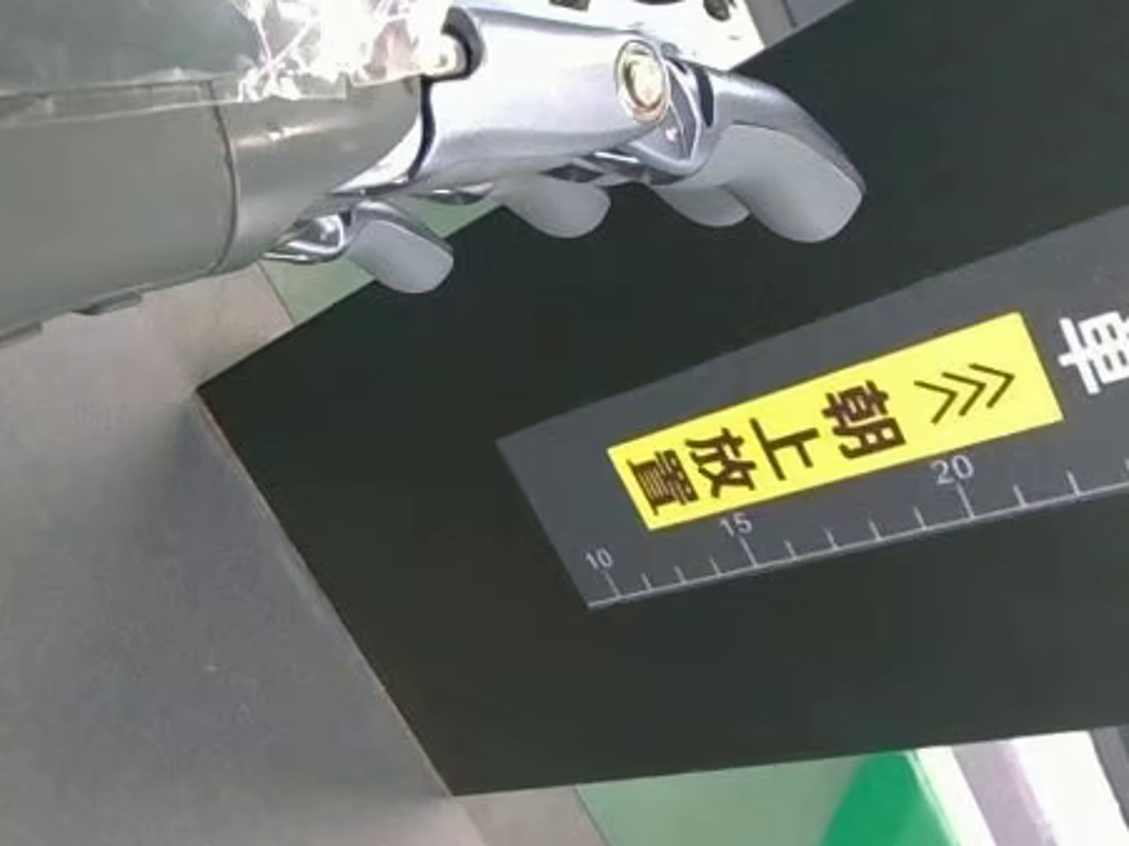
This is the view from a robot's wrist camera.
I'm curious how wide the yellow label is.
=> 0.7 in
distance camera the yellow label
=> 6.8 in
